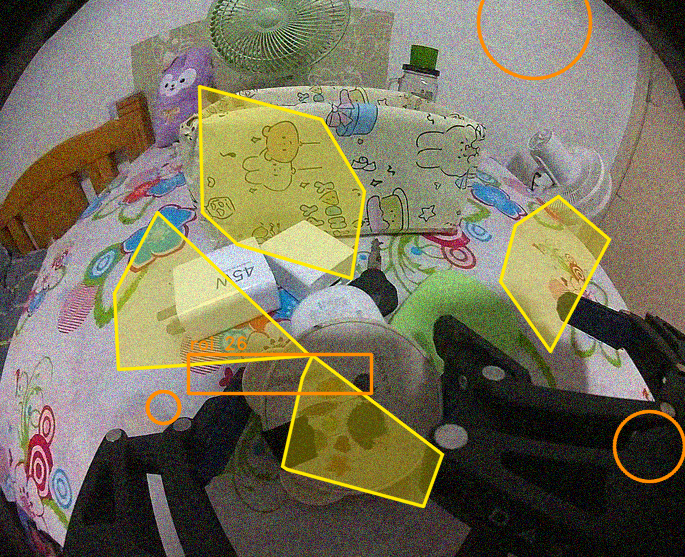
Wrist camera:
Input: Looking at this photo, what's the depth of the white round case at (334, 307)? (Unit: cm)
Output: roughly 12.1 cm
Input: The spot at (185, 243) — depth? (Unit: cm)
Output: roughly 19.1 cm
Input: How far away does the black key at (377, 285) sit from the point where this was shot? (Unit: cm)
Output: roughly 16.2 cm
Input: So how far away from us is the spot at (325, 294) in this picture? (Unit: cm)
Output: roughly 12.8 cm
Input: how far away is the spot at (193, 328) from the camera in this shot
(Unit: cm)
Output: roughly 12.3 cm
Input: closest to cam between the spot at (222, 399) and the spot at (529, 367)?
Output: the spot at (222, 399)
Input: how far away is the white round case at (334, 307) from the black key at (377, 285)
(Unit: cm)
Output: roughly 4.9 cm
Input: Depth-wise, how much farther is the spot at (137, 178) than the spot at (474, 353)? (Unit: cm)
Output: roughly 22.2 cm
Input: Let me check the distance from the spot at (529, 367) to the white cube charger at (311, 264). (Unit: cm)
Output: roughly 14.9 cm
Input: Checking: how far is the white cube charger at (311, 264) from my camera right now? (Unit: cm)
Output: roughly 14.4 cm
